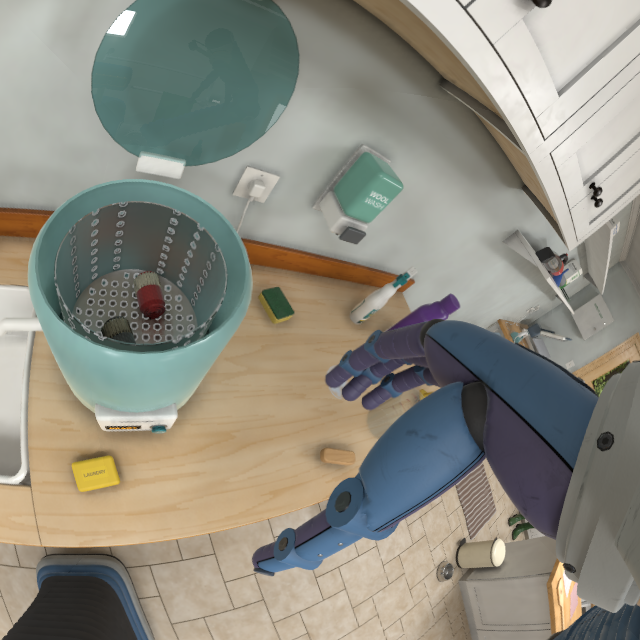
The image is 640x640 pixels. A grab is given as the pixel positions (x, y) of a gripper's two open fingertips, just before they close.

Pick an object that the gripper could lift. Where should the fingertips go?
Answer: [[333, 445], [335, 471]]

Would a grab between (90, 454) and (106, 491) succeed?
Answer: Yes

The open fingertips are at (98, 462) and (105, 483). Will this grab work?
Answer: No

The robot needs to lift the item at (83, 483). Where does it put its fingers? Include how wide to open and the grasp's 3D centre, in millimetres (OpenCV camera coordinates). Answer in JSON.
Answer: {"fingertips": [[91, 453], [103, 494]], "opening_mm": 76, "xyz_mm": [-395, 272, 368]}

